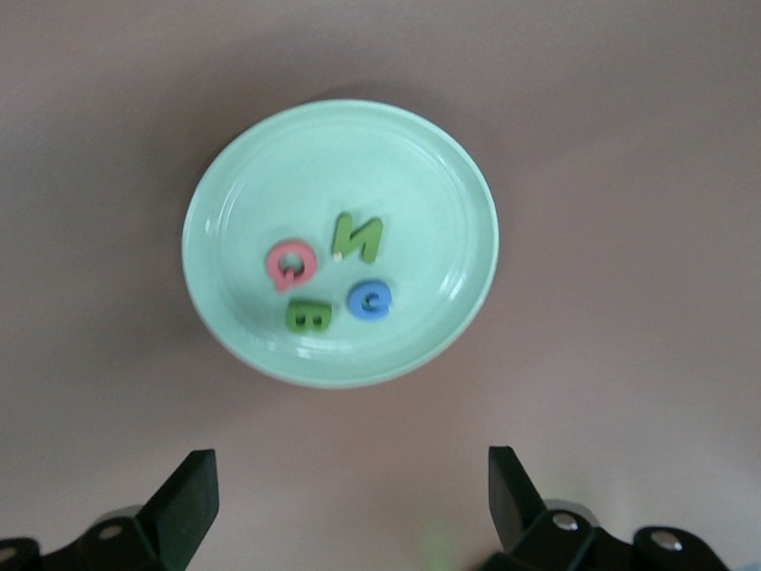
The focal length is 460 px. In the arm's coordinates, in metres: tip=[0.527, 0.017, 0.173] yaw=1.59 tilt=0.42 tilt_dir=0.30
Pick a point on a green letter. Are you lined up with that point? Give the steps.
Green letter: pixel (347, 240)
Going straight down, the gripper lands at: (332, 253)
Offset right in the image ≈ 0.010 m
Offset up in the image ≈ 0.008 m
Image right, in the arm's axes = (cos(yaw), sin(yaw)) = (cos(1.59), sin(1.59)) = (-0.019, 1.000)
Image up, in the arm's axes = (-sin(yaw), cos(yaw)) = (-1.000, -0.019)
Move = offset right × image right + offset up × image up = 0.010 × (-0.019, 1.000) + 0.008 × (-1.000, -0.019) = (-0.008, 0.010) m
New position = tip + move = (0.527, 0.017) + (-0.008, 0.010) = (0.519, 0.027) m
Distance to move = √((-0.008)² + 0.010²) = 0.013 m
Lined up (within 0.02 m)? 0.013 < 0.02, so yes
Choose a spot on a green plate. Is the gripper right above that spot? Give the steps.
Green plate: pixel (365, 161)
Going straight down, the gripper lands at: (332, 253)
Offset right in the image ≈ 0.024 m
Offset up in the image ≈ 0.060 m
Image right, in the arm's axes = (cos(yaw), sin(yaw)) = (cos(1.59), sin(1.59)) = (-0.019, 1.000)
Image up, in the arm's axes = (-sin(yaw), cos(yaw)) = (-1.000, -0.019)
Move = offset right × image right + offset up × image up = 0.024 × (-0.019, 1.000) + 0.060 × (-1.000, -0.019) = (-0.060, 0.023) m
New position = tip + move = (0.527, 0.017) + (-0.060, 0.023) = (0.467, 0.040) m
Distance to move = √((-0.060)² + 0.023²) = 0.064 m
Lined up (within 0.02 m)? 0.064 ≥ 0.02, so no
